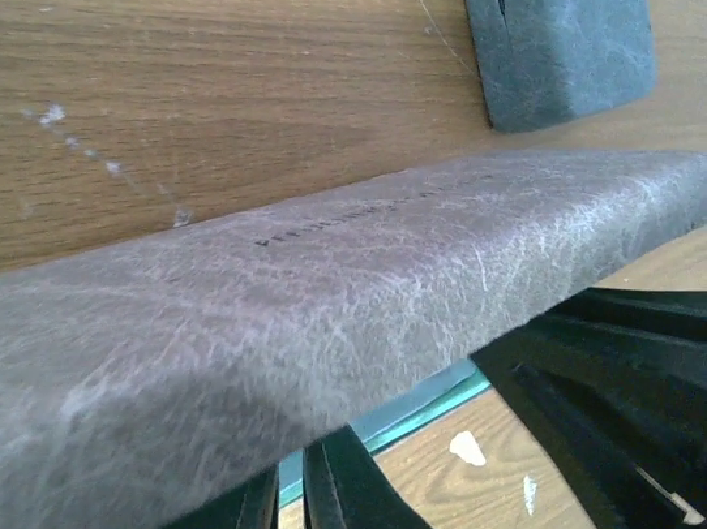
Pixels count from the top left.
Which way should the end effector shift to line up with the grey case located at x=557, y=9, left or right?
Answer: For the grey case located at x=557, y=9, it's right.
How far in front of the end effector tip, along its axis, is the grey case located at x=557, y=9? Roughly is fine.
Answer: 0.11 meters along the approach axis.
